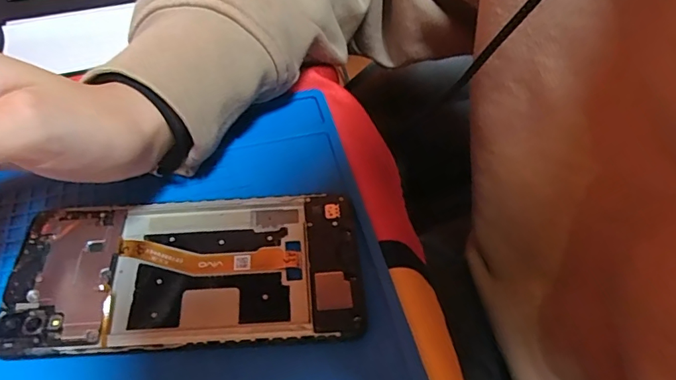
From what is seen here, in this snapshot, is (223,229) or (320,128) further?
(320,128)

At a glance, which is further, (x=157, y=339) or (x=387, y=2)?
(x=387, y=2)

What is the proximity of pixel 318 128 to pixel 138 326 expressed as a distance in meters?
0.136

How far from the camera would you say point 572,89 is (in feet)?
0.979

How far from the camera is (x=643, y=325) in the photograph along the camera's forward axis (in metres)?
0.283

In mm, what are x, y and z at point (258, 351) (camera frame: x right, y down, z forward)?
(-32, 63, 189)

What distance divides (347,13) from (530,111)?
133mm

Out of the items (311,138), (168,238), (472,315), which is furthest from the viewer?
(472,315)

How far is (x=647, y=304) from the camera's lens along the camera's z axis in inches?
11.07

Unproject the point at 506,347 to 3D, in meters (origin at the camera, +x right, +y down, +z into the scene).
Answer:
(0.124, 0.118, 0.377)

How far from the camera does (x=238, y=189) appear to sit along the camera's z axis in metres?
0.241

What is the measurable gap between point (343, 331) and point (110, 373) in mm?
92

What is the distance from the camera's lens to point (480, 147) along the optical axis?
13.86 inches

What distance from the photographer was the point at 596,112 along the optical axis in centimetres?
29.4

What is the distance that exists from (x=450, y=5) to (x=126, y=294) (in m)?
0.279

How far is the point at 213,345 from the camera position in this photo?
188 mm

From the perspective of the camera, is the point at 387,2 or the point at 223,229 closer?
the point at 223,229

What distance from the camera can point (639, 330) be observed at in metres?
0.287

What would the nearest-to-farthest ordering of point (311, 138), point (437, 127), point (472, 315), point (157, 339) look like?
point (157, 339), point (311, 138), point (472, 315), point (437, 127)

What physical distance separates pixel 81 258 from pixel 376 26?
257mm

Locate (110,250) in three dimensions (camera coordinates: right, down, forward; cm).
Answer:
(-10.2, 2.7, 20.9)

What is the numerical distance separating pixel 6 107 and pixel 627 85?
0.286m

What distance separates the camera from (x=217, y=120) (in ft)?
0.735
